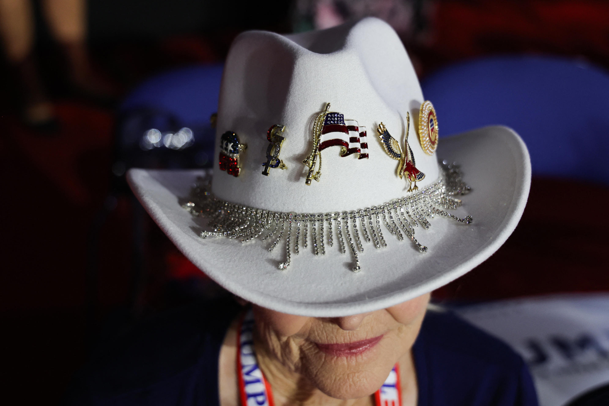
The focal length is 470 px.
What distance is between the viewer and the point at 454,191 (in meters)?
0.91

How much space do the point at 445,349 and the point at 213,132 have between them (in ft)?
3.79

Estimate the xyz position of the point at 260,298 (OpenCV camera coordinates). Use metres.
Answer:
(-0.06, 0.13, 0.67)

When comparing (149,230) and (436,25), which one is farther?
(436,25)

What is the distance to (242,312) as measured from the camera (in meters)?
1.14

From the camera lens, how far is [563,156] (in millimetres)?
2141

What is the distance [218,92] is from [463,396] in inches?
58.9

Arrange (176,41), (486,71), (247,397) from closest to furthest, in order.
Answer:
(247,397)
(486,71)
(176,41)

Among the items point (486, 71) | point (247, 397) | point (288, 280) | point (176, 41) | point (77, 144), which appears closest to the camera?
point (288, 280)

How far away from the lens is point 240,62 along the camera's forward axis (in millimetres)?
842

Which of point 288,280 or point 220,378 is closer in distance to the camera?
point 288,280

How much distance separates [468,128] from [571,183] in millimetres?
1320

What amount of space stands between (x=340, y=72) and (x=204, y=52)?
422 cm

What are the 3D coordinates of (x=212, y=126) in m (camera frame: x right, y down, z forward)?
(-0.18, -0.15, 0.95)

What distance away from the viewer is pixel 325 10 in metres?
2.97

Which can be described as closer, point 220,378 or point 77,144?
point 220,378

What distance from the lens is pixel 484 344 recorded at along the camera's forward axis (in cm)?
116

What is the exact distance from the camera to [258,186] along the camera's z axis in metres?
0.77

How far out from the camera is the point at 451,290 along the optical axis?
1.06 meters

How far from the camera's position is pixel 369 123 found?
73 centimetres

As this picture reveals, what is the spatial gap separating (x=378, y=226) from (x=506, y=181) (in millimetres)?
288

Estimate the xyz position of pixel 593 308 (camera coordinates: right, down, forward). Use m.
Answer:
(1.15, 0.42, 1.89)

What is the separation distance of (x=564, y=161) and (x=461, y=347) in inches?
55.2
